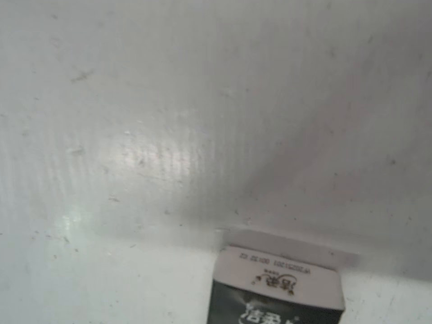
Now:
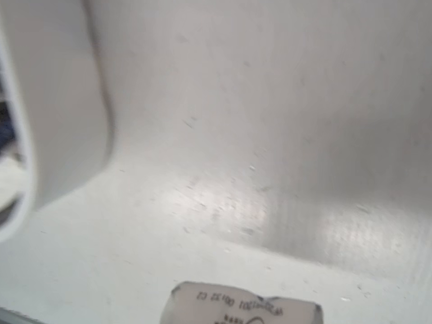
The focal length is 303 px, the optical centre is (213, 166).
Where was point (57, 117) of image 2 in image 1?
out of view
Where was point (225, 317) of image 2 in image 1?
moved
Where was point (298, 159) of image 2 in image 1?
[122, 17]
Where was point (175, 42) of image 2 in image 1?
out of view
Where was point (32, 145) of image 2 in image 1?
out of view
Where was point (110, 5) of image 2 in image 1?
out of view
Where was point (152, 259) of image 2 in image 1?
out of view
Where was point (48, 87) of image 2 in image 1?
out of view
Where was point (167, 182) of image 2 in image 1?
out of view
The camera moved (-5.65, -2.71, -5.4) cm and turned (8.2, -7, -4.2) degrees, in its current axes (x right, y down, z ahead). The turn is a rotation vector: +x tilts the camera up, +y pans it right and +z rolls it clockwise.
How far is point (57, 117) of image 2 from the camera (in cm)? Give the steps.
In image 1: out of view, so can't triangulate
Depth by eye ≈ 13.6 cm
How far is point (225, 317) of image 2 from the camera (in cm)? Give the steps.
In image 1: it moved, so can't triangulate
Depth by eye ≈ 6.9 cm
